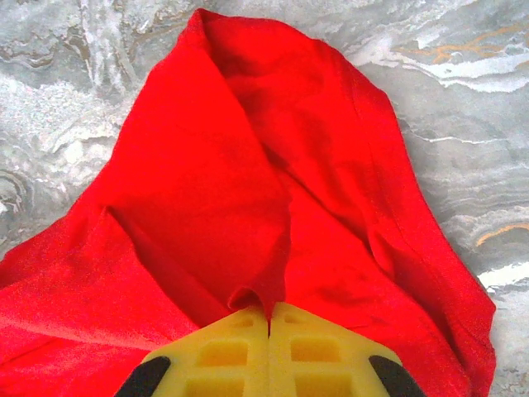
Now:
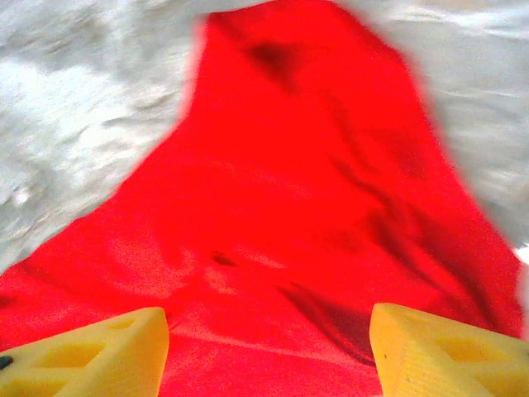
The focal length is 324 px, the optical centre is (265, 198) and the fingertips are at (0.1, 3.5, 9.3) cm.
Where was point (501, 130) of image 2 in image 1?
[473, 176]
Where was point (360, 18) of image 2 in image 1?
[348, 58]
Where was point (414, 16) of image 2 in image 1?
[392, 62]
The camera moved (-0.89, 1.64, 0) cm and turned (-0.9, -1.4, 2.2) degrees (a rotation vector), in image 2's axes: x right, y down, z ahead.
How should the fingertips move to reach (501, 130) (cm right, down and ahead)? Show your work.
In image 1: (473, 176)
Lens distortion: small
With the camera's turn undone = (473, 176) rotated by (0.9, 1.4, -2.2) degrees = (484, 162)
Parallax in y = 162 - 130 = 32 px
Pixels from centre = 162 - 198 = -36 px
Depth = (focal length * move down - pixels from centre * move ahead) / parallax = (324 * 1.64 - (-36) * 0) / 32 = (531.36 - 0) / 32 = 531.36 / 32 = 16.6 cm
Right of the camera ≈ 12.3 cm
Down from the camera ≈ -3.6 cm
Offset = (right, down, depth) - fingertips = (12.3, -3.6, 16.6) - (0.1, 3.5, 9.3) = (12.2, -7.1, 7.3) cm
Between the fingers? no
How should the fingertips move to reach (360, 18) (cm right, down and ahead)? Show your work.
In image 1: (348, 58)
Lens distortion: small
With the camera's turn undone = (348, 58) rotated by (0.9, 1.4, -2.2) degrees = (351, 48)
Parallax in y = 48 - 18 = 30 px
Pixels from centre = 48 - 198 = -150 px
Depth = (focal length * move down - pixels from centre * move ahead) / parallax = (324 * 1.64 - (-150) * 0) / 30 = (531.36 - 0) / 30 = 531.36 / 30 = 17.7 cm
Right of the camera ≈ 5.3 cm
Down from the camera ≈ -10.0 cm
Offset = (right, down, depth) - fingertips = (5.3, -10.0, 17.7) - (0.1, 3.5, 9.3) = (5.2, -13.5, 8.4) cm
Between the fingers? no
